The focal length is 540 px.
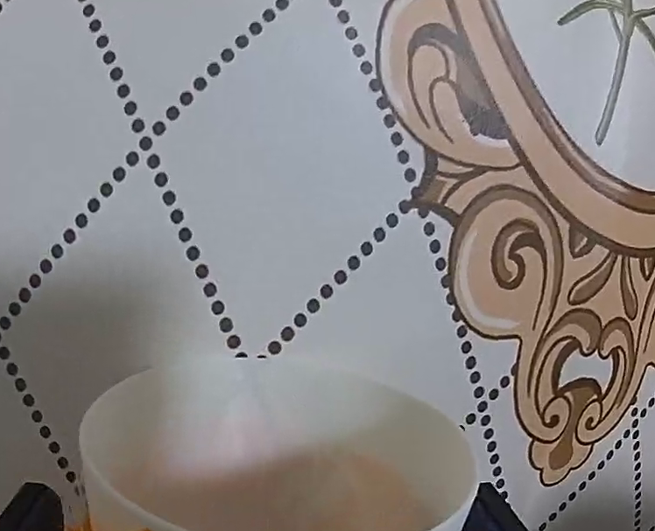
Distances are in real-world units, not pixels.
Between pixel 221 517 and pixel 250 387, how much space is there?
3.5cm

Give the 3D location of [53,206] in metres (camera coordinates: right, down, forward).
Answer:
(-0.065, -0.016, 0.117)

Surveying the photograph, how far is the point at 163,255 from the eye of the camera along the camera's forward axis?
12.4 centimetres

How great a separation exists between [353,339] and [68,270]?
7.3cm

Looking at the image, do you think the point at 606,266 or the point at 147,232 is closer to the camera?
the point at 147,232

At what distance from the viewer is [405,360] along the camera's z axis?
0.139 m

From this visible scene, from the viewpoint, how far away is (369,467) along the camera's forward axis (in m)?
0.128

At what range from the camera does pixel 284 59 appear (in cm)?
12.4

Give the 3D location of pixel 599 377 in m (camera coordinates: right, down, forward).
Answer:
(0.088, 0.032, 0.153)

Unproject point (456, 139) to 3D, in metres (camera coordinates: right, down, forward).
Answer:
(0.034, -0.033, 0.135)

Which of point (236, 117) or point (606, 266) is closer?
point (236, 117)

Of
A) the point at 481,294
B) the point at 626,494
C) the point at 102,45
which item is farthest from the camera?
the point at 626,494

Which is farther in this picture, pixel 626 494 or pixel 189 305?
pixel 626 494

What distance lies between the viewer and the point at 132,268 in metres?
0.123

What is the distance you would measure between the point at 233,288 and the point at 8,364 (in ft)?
0.205

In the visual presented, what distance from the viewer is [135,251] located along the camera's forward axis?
0.122 metres

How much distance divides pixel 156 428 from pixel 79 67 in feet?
0.298

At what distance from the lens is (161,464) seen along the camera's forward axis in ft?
0.392

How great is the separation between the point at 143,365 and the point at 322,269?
50mm

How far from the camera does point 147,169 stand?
12.1 centimetres

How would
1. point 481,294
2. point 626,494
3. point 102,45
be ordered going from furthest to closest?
point 626,494 → point 481,294 → point 102,45

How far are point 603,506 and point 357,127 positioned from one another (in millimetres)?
155

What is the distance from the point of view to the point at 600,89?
14.1 centimetres
